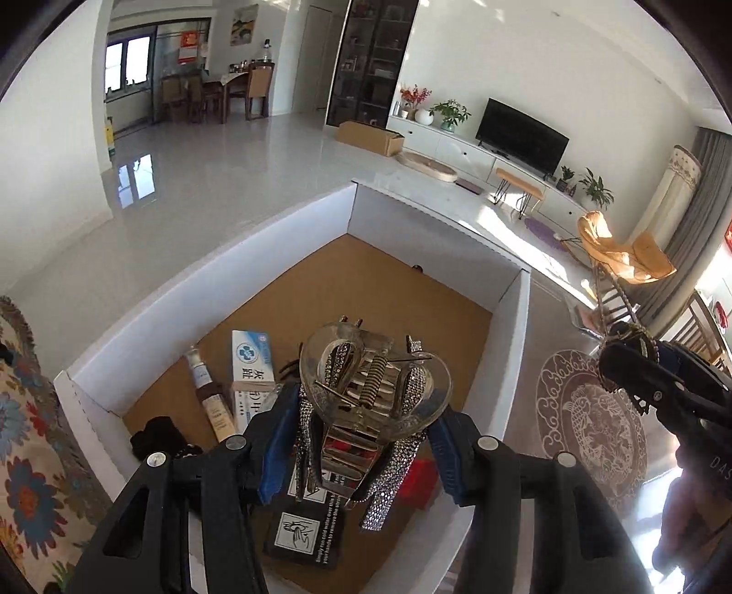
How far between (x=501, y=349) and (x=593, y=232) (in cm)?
217.9

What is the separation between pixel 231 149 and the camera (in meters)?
2.270

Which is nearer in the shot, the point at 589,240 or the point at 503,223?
the point at 589,240

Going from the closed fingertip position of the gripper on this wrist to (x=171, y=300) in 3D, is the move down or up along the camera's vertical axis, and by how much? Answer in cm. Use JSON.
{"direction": "up", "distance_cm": 5.0}

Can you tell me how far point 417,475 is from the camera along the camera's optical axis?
8.10 inches

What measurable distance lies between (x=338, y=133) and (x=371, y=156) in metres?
0.490

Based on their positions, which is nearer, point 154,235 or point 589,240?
point 154,235

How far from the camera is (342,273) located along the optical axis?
16.52 inches

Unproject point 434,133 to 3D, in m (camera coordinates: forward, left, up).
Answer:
(2.365, -0.773, 1.872)

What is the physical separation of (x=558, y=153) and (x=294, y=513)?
3157 mm

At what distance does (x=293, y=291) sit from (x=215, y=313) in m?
0.114

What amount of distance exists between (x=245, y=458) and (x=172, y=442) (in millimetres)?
197

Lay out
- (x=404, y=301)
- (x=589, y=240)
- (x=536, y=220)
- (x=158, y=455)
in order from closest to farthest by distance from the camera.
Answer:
(x=158, y=455)
(x=404, y=301)
(x=589, y=240)
(x=536, y=220)

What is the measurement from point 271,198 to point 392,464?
188.8 centimetres

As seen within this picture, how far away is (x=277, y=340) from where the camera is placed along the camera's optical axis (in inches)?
12.67

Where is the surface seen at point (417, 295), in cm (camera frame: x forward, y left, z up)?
(41.8, -8.8, 3.1)

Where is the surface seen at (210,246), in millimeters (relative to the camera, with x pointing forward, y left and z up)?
(1300, 775, 367)

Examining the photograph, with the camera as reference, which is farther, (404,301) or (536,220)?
(536,220)

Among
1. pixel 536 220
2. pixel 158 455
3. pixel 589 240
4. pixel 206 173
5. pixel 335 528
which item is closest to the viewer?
pixel 158 455

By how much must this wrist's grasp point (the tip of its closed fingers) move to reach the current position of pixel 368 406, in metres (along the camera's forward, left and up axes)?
(-0.045, -0.003, 0.006)

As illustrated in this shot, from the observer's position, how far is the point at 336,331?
9.6 centimetres

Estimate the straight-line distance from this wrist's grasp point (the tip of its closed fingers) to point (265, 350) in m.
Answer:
0.181

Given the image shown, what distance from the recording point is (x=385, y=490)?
92mm

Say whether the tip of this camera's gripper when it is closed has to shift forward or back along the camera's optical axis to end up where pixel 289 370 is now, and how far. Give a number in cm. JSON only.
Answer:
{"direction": "forward", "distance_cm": 16.0}

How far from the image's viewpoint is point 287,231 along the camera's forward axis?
340 mm

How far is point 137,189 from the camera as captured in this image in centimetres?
155.1

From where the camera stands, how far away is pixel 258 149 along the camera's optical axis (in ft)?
7.556
